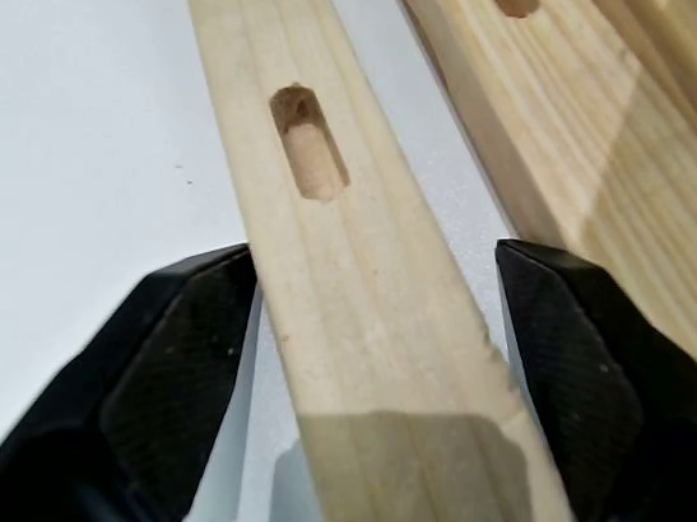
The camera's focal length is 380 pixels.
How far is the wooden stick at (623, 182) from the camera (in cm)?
8.9
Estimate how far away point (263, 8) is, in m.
0.101
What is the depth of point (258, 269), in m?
0.080
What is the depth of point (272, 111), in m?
0.091
